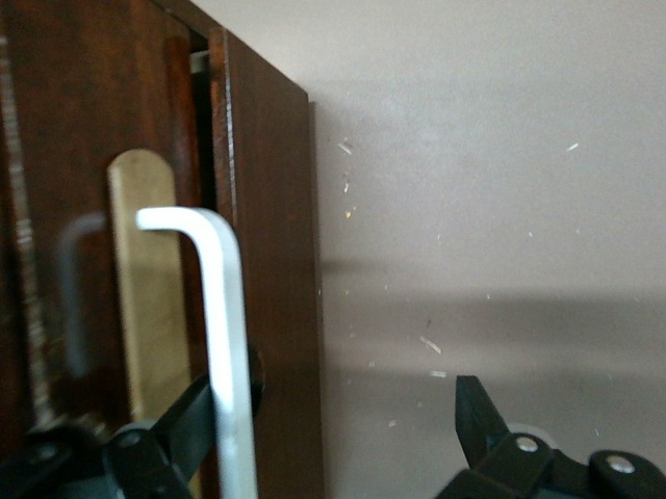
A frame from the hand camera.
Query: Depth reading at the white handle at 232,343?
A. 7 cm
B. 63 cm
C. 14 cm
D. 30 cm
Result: C. 14 cm
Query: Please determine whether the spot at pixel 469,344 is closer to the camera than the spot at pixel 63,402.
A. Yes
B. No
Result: B. No
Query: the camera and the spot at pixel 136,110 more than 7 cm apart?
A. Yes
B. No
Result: A. Yes
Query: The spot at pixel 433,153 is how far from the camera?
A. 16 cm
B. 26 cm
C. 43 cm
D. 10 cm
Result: B. 26 cm
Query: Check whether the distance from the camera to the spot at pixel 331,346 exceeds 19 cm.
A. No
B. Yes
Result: B. Yes
